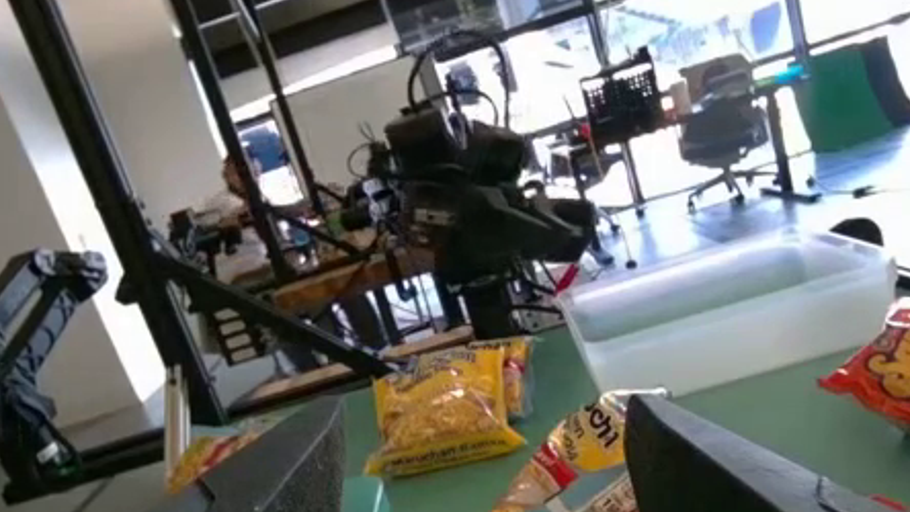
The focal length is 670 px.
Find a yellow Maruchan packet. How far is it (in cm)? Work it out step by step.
Position in the image: (439, 402)
Edge pixels: (378, 423), (502, 397)
Size in pixels = √((502 - 378)² + (423 - 397)²) = 127 px
True size ≈ 10.9 cm
Depth = focal length × true size / size in pixels = 670 × 10.9 / 127 = 57.5 cm
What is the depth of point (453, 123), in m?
0.618
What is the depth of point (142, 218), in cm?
76.4
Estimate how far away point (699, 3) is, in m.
3.919
